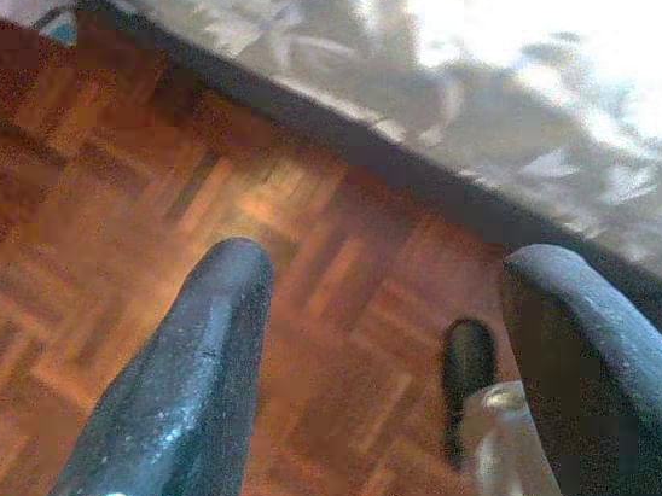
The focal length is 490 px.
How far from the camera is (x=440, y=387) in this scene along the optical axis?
2.281 feet

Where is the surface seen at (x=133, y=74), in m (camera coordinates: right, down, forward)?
(-0.320, -0.283, 0.800)

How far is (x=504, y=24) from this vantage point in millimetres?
295

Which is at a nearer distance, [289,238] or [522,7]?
[522,7]

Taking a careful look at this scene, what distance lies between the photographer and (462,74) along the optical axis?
314 mm

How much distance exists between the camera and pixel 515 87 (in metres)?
0.304

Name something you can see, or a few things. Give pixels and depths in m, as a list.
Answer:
- reddish-brown parquet floor [144,194]: 0.775 m

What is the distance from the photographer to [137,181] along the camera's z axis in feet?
2.556

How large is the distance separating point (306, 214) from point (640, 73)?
0.512m

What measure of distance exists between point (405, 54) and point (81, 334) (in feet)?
2.204

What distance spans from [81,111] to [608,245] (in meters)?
0.793

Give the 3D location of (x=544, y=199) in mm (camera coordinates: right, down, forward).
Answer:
(165, -38, 371)

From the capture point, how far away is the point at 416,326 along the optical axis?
703 millimetres

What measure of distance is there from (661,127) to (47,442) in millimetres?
869

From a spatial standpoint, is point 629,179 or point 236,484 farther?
point 629,179

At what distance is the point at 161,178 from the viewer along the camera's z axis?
77.4cm

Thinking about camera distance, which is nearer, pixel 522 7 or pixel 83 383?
pixel 522 7

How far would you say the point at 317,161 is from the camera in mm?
742
